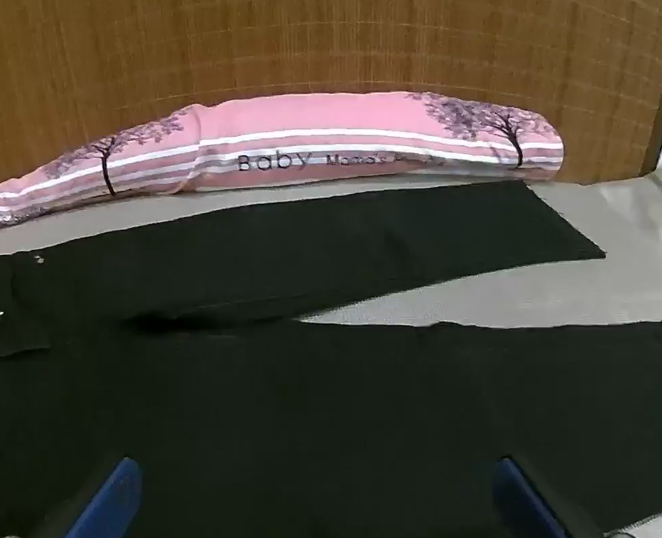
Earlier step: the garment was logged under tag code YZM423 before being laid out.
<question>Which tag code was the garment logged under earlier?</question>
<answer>The garment was logged under tag code YZM423.</answer>
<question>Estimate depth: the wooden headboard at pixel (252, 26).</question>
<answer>59 cm</answer>
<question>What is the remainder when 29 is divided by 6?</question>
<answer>The remainder is 5</answer>
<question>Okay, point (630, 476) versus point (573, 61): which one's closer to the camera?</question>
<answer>point (630, 476)</answer>
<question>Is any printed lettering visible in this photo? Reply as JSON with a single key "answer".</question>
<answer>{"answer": "yes"}</answer>
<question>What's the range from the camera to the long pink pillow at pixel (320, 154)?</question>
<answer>53 cm</answer>
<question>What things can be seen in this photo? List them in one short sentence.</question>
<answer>There is a pink pillow with tree prints, a dark pair of trousers, a pale sheet, a brown panel behind, and two blue gripper fingers.</answer>
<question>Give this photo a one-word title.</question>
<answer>Trousers</answer>
